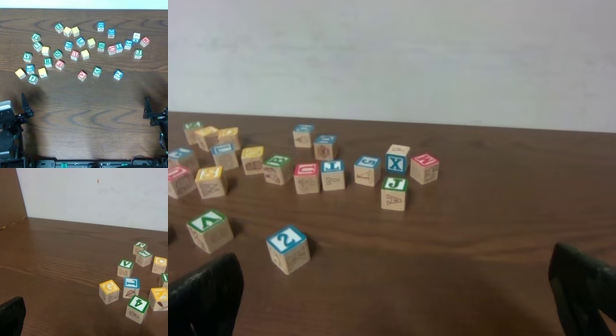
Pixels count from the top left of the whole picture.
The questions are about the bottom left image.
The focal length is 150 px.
<question>left/right distance from the fingertips to the yellow block at column 160, row 262
A rough figure will do.</question>
<answer>right 0.15 m</answer>
<question>What's the along-axis gap between the gripper tips and the yellow block at column 160, row 262? A rough figure will do.</question>
<answer>0.24 m</answer>
